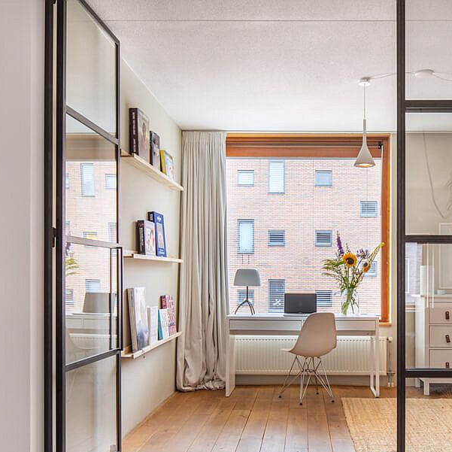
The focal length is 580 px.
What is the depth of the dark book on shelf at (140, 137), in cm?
418.0
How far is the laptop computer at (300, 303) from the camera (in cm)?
583.6
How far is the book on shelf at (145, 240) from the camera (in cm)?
452.5
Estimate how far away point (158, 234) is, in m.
4.949
